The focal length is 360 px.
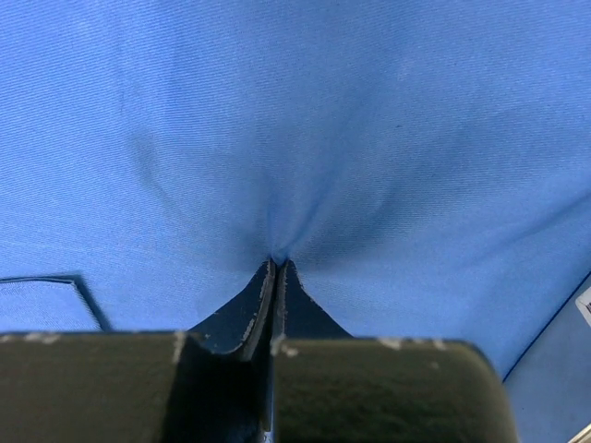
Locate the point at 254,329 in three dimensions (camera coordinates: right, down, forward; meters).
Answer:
(-0.008, 0.022, 0.078)

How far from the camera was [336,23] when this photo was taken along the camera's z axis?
4.02 inches

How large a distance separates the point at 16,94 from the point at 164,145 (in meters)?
0.047

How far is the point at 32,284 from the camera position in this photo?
154 millimetres

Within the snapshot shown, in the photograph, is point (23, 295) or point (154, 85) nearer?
point (154, 85)

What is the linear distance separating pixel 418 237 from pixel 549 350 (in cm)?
9.2

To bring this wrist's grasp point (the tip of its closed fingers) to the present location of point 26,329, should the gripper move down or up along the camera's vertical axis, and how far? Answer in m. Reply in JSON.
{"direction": "down", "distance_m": 0.032}

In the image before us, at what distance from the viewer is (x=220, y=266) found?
0.491ft

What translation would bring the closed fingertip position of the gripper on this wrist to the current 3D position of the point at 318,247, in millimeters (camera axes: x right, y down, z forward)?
(15, -8, -6)

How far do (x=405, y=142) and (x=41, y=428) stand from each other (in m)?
0.118

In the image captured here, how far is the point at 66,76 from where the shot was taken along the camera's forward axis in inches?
4.30

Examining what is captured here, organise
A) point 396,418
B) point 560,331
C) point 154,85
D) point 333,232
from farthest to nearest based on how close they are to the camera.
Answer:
1. point 560,331
2. point 333,232
3. point 154,85
4. point 396,418

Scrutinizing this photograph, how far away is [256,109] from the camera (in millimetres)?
115

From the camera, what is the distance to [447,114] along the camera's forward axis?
117mm

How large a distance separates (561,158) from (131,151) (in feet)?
0.483

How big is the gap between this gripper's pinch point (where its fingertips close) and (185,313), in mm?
52

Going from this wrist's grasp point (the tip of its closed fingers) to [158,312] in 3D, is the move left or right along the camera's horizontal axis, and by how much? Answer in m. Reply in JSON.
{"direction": "left", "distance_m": 0.057}

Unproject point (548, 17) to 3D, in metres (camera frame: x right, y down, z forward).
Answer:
(0.072, -0.059, 0.101)

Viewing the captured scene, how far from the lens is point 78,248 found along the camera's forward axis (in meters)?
0.145

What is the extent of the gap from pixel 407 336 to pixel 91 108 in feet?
0.523

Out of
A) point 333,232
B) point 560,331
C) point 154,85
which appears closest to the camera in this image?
point 154,85

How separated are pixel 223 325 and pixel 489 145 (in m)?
0.104

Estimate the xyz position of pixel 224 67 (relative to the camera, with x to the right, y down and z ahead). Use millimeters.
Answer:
(-21, -47, 109)

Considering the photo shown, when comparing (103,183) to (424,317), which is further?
(424,317)

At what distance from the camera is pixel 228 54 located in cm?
10.6

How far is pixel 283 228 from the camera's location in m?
0.139

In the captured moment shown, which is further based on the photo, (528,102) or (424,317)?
(424,317)
